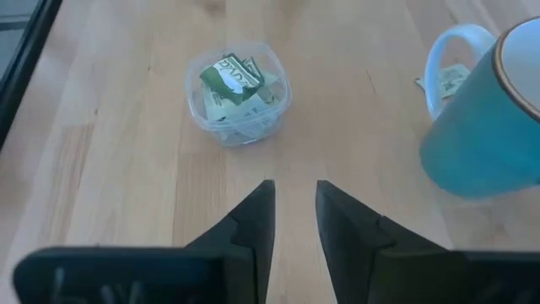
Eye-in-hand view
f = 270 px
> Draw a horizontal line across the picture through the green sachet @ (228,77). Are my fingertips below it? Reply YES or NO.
YES
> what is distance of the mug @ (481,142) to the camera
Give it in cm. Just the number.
18.1
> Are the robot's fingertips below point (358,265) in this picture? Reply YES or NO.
NO
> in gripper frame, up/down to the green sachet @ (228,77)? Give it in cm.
3.3 up
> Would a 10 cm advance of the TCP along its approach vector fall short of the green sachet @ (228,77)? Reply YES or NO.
YES
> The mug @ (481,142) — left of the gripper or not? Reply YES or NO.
NO
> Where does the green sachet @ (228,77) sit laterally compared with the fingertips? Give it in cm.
4.7 left
